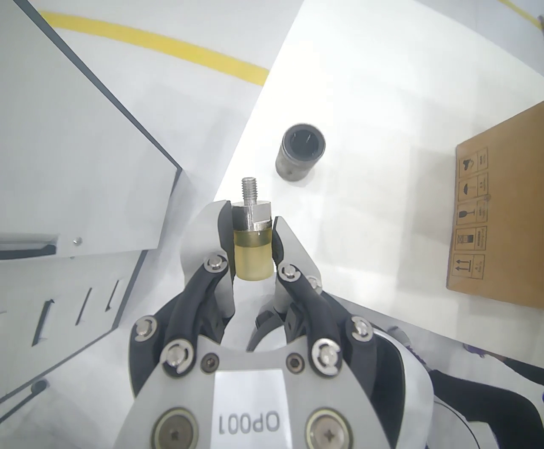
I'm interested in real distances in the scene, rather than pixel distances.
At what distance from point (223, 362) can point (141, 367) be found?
2.7cm

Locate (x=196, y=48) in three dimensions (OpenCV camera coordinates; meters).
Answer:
(-0.307, -0.867, 0.977)

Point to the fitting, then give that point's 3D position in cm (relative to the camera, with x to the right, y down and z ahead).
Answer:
[251, 251], at (-0.4, 1.8, 12.1)

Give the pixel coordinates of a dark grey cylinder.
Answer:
(301, 154)

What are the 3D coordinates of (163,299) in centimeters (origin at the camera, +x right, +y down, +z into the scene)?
(-40.7, 33.6, 86.5)

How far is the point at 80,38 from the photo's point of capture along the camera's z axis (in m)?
0.97

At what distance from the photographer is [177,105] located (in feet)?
3.10

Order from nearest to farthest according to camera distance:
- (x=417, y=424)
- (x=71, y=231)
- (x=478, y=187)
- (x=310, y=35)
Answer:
(x=478, y=187)
(x=310, y=35)
(x=71, y=231)
(x=417, y=424)

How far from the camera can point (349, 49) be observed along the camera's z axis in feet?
1.08

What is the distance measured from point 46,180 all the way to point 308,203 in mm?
446

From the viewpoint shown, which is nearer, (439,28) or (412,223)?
(412,223)

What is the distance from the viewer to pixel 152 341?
0.07 metres

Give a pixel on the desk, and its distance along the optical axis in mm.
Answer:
(382, 106), 321 mm

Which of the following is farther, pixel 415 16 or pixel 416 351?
pixel 416 351

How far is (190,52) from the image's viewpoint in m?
0.97

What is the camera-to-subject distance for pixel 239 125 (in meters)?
0.95

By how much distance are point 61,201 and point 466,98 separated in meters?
0.77

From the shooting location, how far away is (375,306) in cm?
28.5

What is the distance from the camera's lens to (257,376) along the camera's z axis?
0.184ft

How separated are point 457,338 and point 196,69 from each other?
4.258ft
